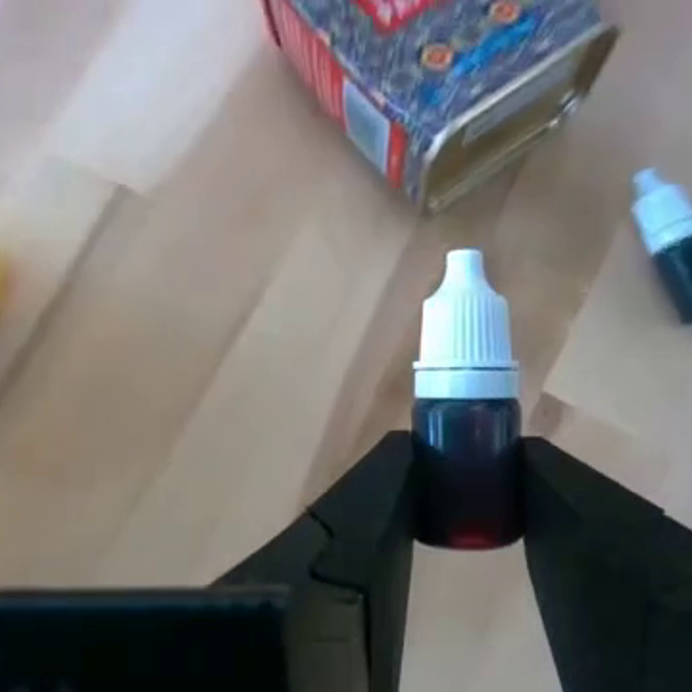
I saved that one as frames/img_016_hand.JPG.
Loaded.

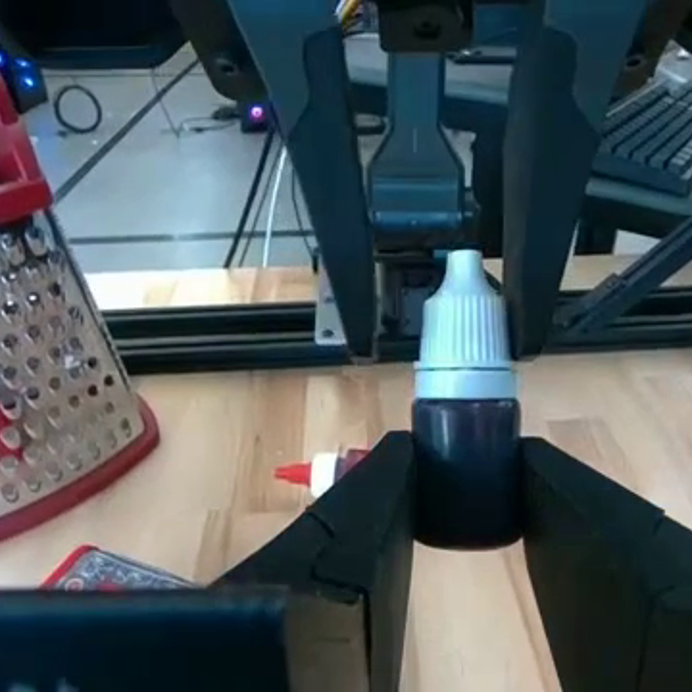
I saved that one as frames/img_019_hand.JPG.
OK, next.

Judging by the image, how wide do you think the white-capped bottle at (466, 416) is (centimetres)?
1.6 cm
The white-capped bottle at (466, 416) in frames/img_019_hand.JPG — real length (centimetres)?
5.0 cm
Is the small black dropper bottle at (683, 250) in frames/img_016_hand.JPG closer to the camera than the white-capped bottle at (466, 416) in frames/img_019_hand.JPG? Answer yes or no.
No
